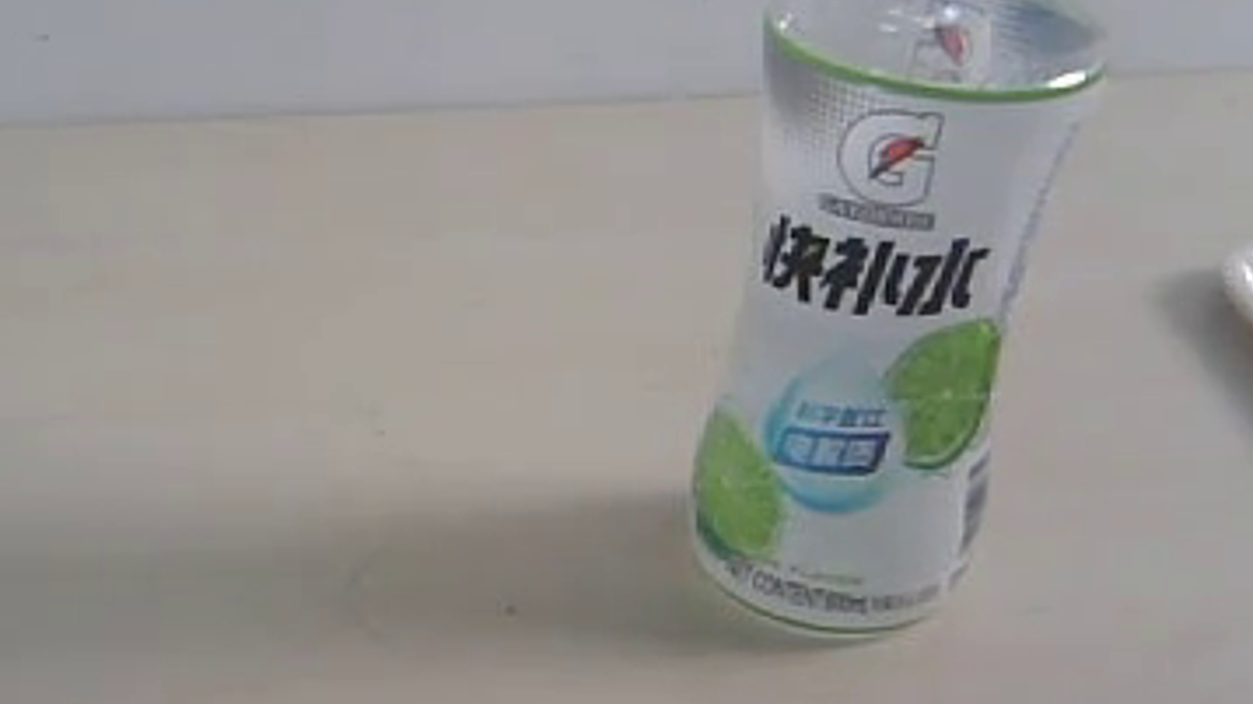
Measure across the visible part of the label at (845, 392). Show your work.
Real size ≈ 14.3 cm
Endpoints: (785, 622), (943, 19)
Apparent size = √((943 − 785)² + (622 − 19)²) = 623 px
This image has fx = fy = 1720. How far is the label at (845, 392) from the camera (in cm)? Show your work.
Depth = focal length × real size ÷ apparent size = 1720 × 14.3 ÷ 623 = 39.5 cm
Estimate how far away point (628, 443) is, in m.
0.48
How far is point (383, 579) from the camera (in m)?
0.43
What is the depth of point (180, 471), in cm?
46.2
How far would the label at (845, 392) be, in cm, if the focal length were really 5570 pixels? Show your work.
Depth = focal length × real size ÷ apparent size = 5570 × 14.3 ÷ 623 = 127.9 cm
